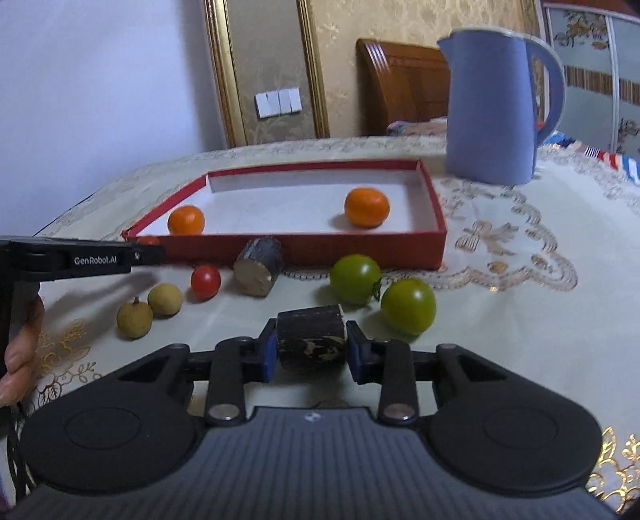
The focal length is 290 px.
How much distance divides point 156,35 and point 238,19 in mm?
308

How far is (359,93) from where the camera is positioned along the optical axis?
118.1cm

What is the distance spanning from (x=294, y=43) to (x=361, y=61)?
35.3 cm

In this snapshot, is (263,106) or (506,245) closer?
(506,245)

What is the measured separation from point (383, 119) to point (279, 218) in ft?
3.40

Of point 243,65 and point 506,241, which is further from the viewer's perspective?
point 243,65

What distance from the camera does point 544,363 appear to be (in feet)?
0.41

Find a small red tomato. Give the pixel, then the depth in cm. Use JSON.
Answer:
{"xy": [206, 281], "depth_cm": 22.3}

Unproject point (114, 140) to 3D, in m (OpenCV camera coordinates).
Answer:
(-0.711, -0.407, 0.845)

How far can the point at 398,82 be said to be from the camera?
3.719ft

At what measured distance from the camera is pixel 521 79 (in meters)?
0.28

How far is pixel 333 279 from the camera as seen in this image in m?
0.20

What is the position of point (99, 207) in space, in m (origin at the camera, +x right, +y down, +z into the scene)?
(-0.472, -0.102, 0.532)

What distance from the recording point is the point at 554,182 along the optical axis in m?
0.35

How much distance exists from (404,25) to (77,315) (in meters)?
1.67

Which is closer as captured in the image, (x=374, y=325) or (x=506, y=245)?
(x=374, y=325)

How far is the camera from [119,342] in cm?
19.0

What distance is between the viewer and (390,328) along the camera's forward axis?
0.18 meters
